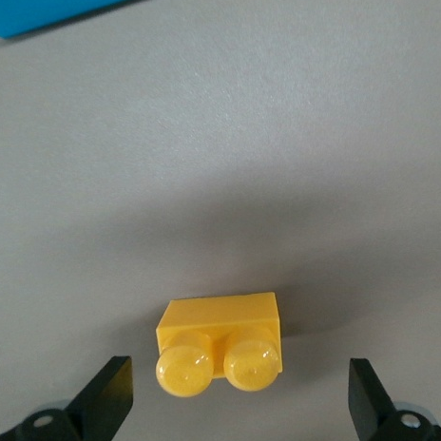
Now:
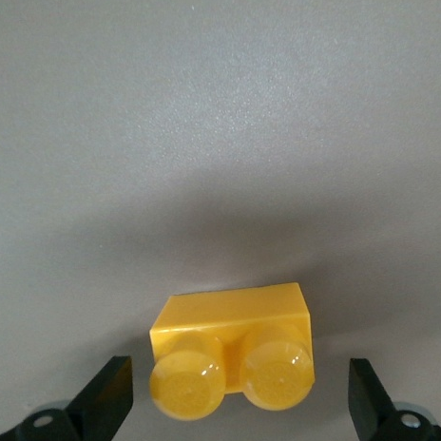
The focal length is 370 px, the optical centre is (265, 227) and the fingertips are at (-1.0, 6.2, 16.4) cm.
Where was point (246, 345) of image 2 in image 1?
[229, 341]
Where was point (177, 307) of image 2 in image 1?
[176, 310]
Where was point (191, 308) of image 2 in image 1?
[188, 311]
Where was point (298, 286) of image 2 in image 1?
[274, 295]
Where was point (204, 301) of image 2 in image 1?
[198, 306]
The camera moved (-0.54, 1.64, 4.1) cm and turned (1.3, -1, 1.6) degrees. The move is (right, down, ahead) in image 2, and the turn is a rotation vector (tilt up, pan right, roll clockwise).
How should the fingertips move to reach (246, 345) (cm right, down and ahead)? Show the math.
Same point in image 1: (229, 341)
Lens distortion: small
With the camera's turn undone = (229, 341) rotated by (-1.3, 1, -1.6) degrees = (239, 351)
Disparity in x = 239 - 246 = -7 px, too small to triangulate
Estimated depth ~ 13.3 cm
Right of the camera = (x - centre x) * depth / focal length = (246 - 265) * 13.3 / 370 = -0.7 cm
Down from the camera = (y - centre y) * depth / focal length = (345 - 227) * 13.3 / 370 = 4.2 cm
Offset = (right, down, depth) - fingertips = (-0.7, 4.2, 13.3) - (-1.0, 6.2, 16.4) = (0.3, -2.0, -3.1) cm
Between the fingers? no
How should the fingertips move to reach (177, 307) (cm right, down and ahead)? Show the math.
Same point in image 1: (176, 310)
Lens distortion: small
With the camera's turn undone = (176, 310) rotated by (-1.3, 1, -1.6) degrees = (185, 321)
Disparity in y = 321 - 307 = 14 px
Pixels from centre = 321 - 227 = 94 px
Depth = (focal length * move down - pixels from centre * move ahead) / disparity = (370 * 1.64 - 94 * 4.1) / 14 = (606.8 - 385.4) / 14 = 221.4 / 14 = 15.8 cm
Right of the camera = (x - centre x) * depth / focal length = (177 - 265) * 15.8 / 370 = -3.8 cm
Down from the camera = (y - centre y) * depth / focal length = (307 - 227) * 15.8 / 370 = 3.4 cm
Offset = (right, down, depth) - fingertips = (-3.8, 3.4, 15.8) - (-1.0, 6.2, 16.4) = (-2.8, -2.8, -0.6) cm
Between the fingers? no
